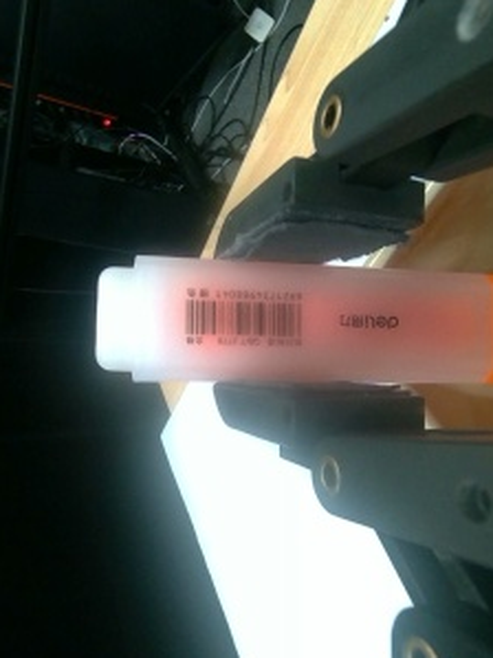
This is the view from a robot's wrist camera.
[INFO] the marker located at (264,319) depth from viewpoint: 0.094m
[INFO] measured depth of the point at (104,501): 0.953m
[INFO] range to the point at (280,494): 0.329m
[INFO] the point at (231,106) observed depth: 1.657m
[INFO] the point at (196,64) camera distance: 1.595m
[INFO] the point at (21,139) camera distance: 0.909m
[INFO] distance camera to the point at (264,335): 0.094m
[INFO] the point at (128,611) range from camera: 0.802m
